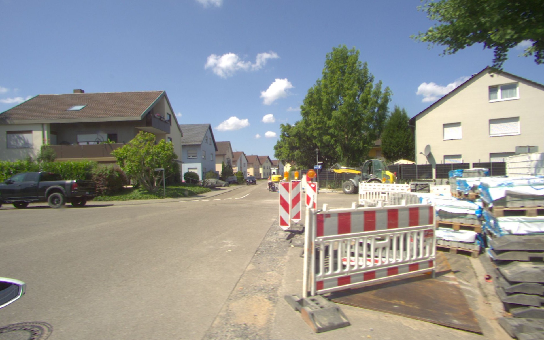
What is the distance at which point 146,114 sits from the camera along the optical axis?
2617cm

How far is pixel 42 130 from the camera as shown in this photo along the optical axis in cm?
2553

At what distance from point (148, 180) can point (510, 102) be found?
101 ft

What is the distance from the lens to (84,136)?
26.7m

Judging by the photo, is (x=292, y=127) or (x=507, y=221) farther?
(x=292, y=127)

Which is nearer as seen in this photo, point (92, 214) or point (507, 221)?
point (507, 221)

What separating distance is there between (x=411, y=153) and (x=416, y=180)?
15537mm

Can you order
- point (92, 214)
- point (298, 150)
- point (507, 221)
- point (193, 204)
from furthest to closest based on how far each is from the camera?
1. point (298, 150)
2. point (193, 204)
3. point (92, 214)
4. point (507, 221)

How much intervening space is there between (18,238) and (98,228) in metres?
1.68

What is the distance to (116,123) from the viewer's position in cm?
2667

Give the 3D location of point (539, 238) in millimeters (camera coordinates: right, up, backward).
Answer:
(3400, -771, -3538)

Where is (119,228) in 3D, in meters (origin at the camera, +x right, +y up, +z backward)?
(-4.21, -1.42, -7.68)

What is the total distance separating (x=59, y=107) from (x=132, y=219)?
2573 centimetres

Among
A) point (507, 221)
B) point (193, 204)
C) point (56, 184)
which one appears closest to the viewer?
point (507, 221)

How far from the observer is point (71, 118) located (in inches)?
994

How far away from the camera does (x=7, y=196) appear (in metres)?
15.6

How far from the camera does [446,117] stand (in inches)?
982

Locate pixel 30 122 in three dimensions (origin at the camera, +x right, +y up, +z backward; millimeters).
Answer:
(-22001, 4601, -25342)

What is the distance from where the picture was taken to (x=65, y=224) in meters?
8.86

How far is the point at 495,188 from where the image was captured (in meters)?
3.88

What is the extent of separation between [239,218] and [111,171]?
50.5 feet

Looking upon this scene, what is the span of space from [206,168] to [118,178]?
27725 mm

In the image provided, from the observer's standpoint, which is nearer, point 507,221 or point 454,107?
point 507,221
